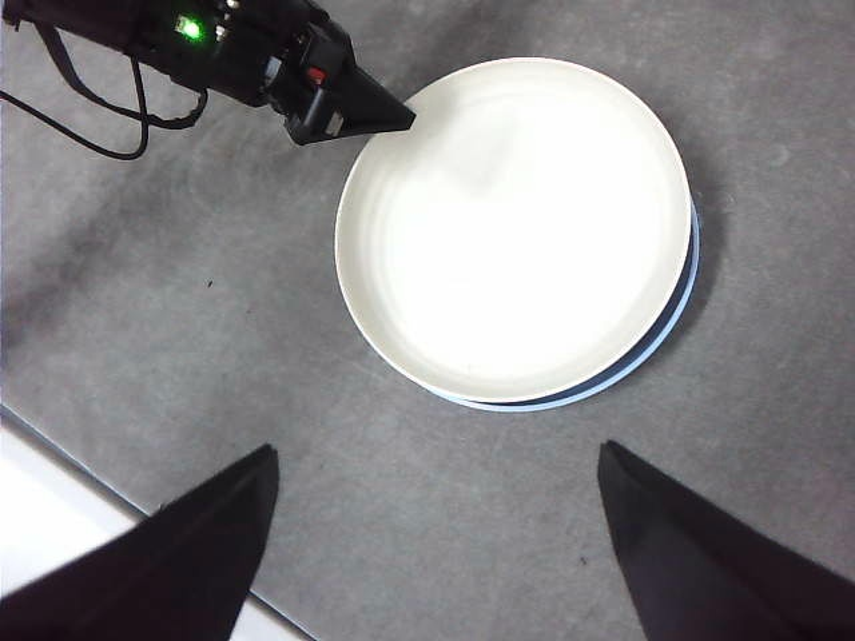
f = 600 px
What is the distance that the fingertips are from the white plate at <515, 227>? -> approx. 0.277 m
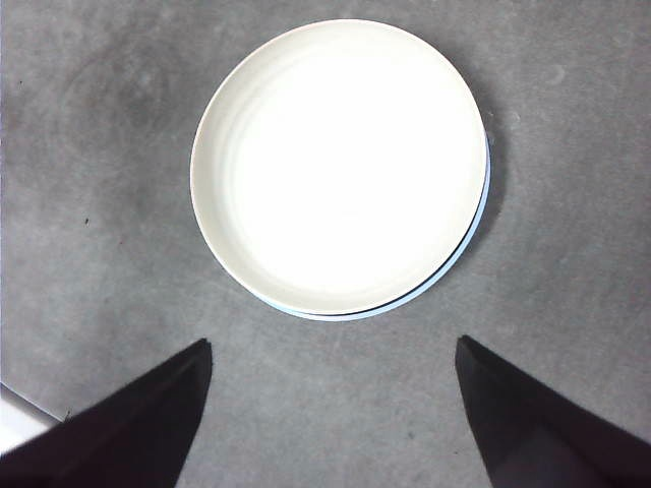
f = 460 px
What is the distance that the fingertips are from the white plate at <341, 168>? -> approx. 0.234 m
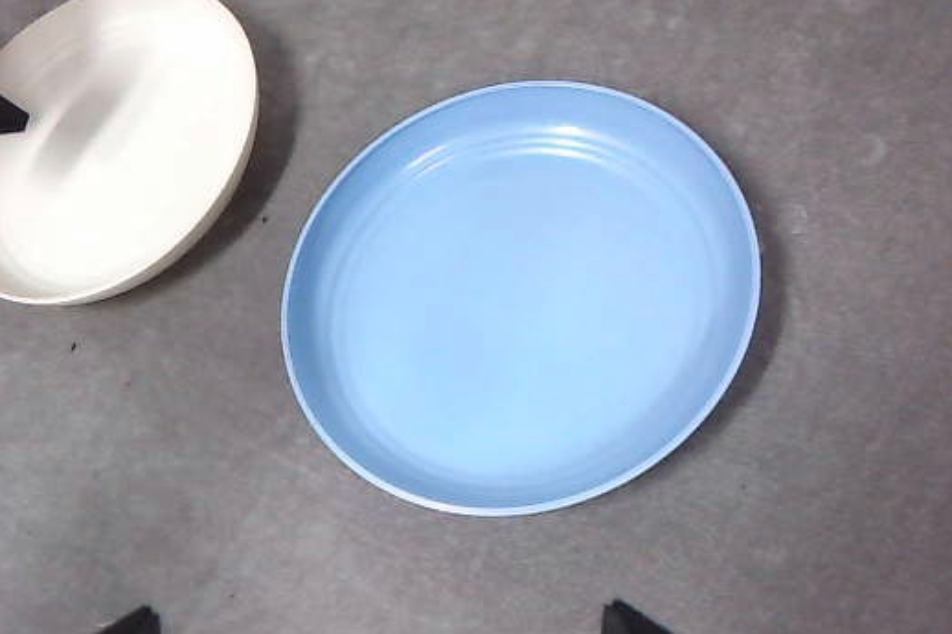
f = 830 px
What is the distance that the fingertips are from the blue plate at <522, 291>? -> approx. 0.274 m
